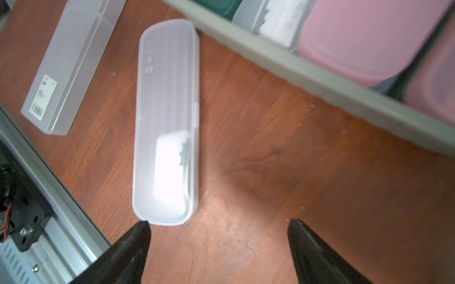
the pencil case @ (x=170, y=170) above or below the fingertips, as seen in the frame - Above.
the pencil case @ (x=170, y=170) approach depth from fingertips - 3 inches.
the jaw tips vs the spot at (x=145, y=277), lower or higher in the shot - Higher.
